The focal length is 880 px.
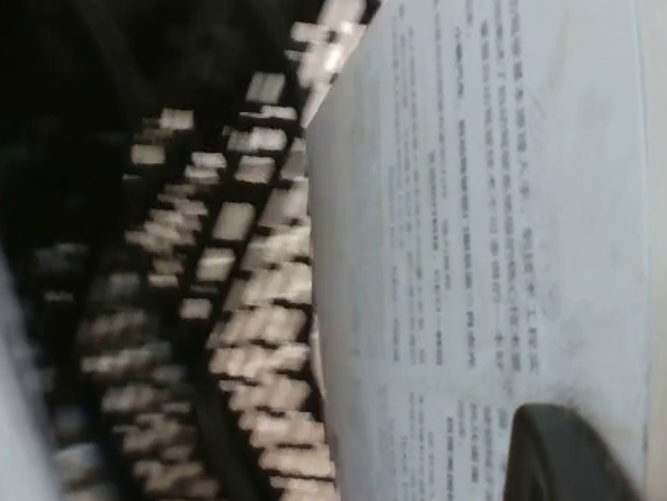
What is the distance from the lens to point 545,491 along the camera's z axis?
90 mm

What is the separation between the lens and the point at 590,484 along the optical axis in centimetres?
9.0

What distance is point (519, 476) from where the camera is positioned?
108 mm

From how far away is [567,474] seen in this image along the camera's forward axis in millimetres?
92
